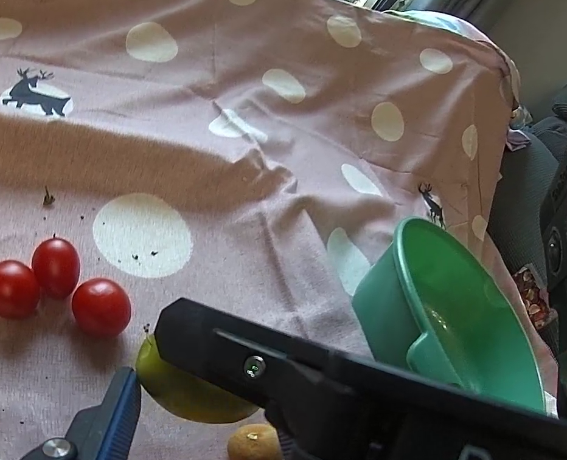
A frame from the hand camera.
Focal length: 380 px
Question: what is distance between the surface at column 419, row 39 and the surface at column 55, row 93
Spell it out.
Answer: Sixty-five centimetres.

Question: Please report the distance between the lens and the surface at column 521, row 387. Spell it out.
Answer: Twenty-seven centimetres.

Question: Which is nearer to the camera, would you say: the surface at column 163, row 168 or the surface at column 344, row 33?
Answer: The surface at column 163, row 168.

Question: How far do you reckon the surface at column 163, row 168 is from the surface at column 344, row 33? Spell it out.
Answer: Forty-nine centimetres.

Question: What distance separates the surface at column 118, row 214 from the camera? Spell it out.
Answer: Twenty-three centimetres.

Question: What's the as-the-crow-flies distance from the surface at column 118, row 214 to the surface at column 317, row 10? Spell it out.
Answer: Fifty-four centimetres.

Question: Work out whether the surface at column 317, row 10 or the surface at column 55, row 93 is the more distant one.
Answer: The surface at column 317, row 10.

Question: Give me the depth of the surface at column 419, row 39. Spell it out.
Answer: Sixty-four centimetres.

